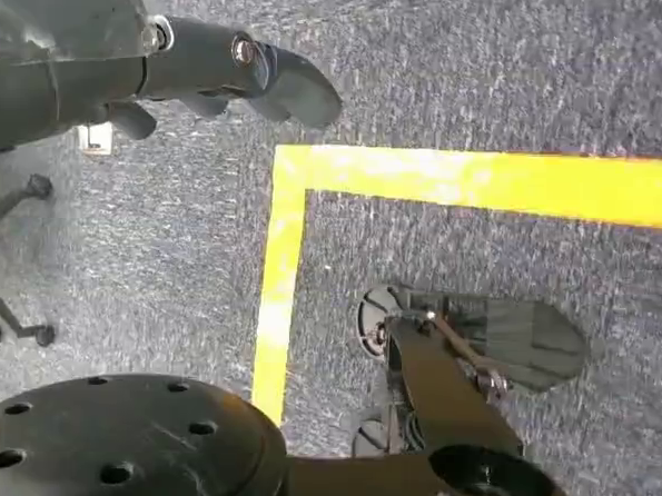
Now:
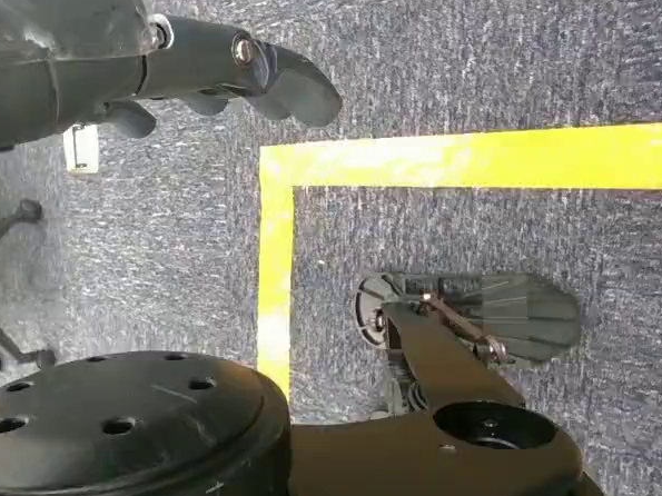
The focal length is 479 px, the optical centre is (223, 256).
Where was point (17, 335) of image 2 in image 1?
[18, 308]
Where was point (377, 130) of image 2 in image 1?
[396, 140]
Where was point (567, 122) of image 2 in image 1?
[593, 152]
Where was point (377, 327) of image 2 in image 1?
[378, 340]
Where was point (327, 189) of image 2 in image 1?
[340, 195]
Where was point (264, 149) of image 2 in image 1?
[280, 148]
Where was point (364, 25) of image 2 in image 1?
[394, 30]
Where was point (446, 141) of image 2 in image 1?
[466, 158]
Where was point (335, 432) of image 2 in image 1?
[329, 467]
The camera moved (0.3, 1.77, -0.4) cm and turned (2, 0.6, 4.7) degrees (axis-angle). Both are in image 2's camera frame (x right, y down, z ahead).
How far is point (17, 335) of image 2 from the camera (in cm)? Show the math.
In image 1: (18, 308)
Lens distortion: small
Corrected for the turn = (18, 308) rotated by (-2, -0.6, -4.7) degrees = (17, 342)
Shift in y = 342 - 335 = 7 px, too small to triangulate
Depth by eye: about 122.8 cm
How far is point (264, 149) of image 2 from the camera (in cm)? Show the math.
In image 1: (280, 148)
Lens distortion: small
Corrected for the turn = (280, 148) rotated by (-2, -0.6, -4.7) degrees = (266, 161)
Shift in y = 161 - 149 = 12 px
Pixels from centre = 161 - 256 = -95 px
Depth = (focal length * move down - pixels from centre * move ahead) / shift = (479 * 1.77 - (-95) * (-0.4)) / 12 = (847.83 - 38) / 12 = 809.83 / 12 = 67.5 cm
